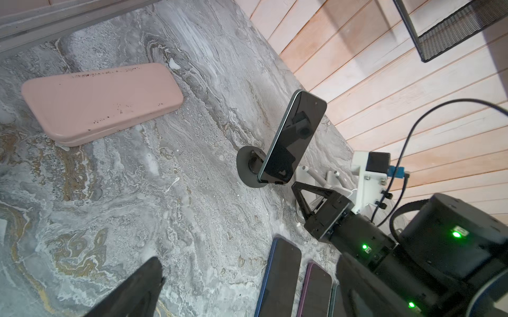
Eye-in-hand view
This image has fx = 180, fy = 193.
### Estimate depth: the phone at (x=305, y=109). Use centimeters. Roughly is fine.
26 cm

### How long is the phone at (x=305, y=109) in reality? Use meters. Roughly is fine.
0.15 m

